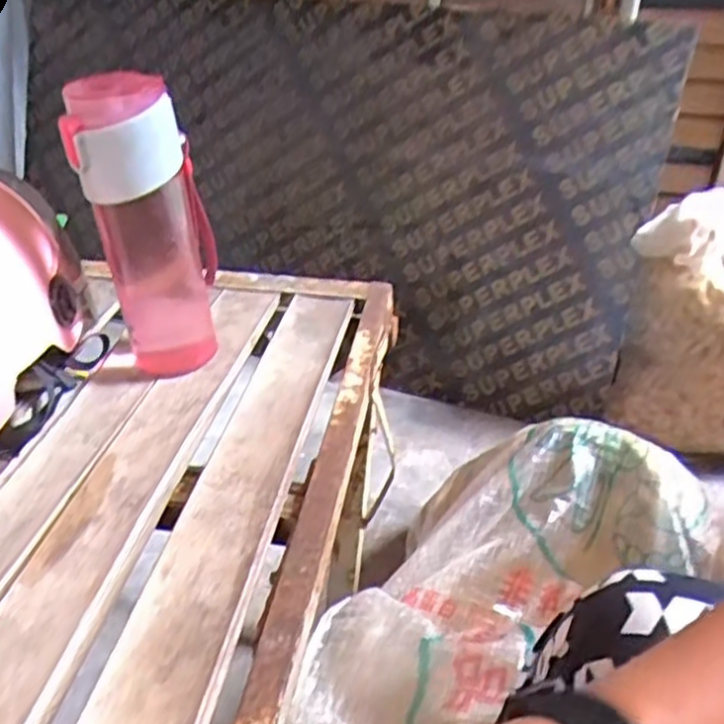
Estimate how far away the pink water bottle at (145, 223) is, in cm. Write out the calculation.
Edges: (101, 73), (200, 367)
Actual size ≈ 23.6 cm
Size in the image = √((200 - 101)² + (367 - 73)²) = 310 px
Focal length ≈ 720 px
Depth = focal length · actual size / size in the image = 720 · 23.6 / 310 = 54.8 cm
